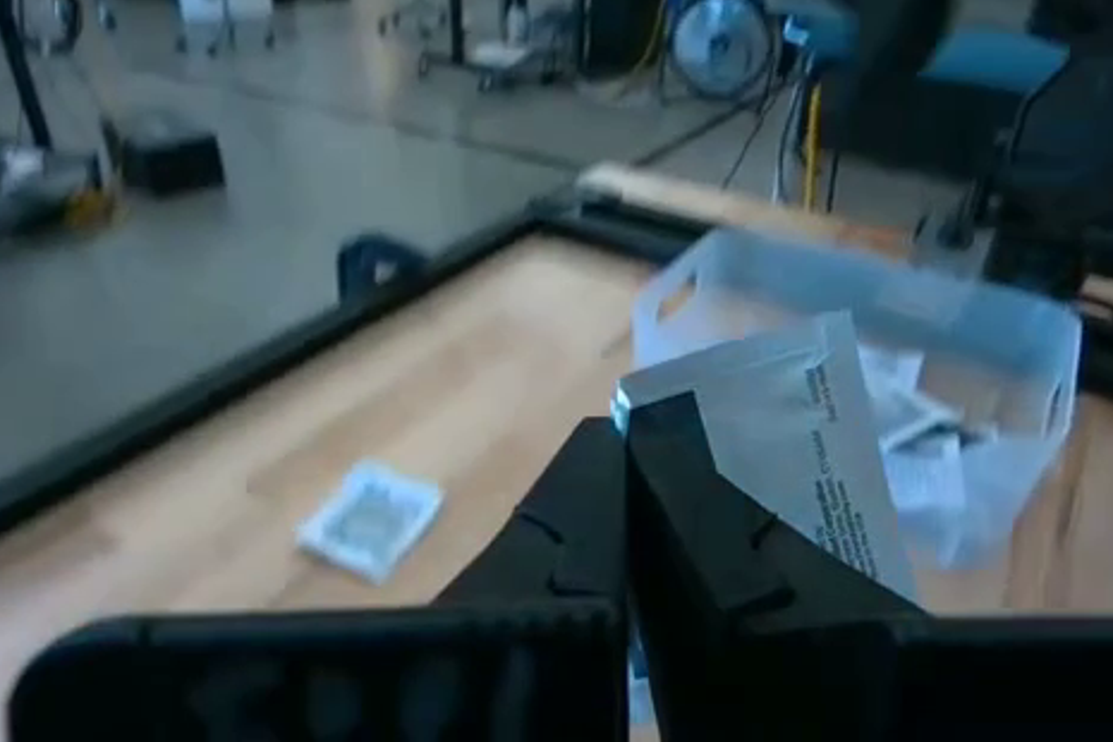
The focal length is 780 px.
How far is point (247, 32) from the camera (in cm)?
525.2
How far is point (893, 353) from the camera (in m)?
0.477
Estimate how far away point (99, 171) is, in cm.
285.4
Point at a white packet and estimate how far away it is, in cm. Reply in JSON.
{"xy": [374, 515], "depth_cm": 37.0}
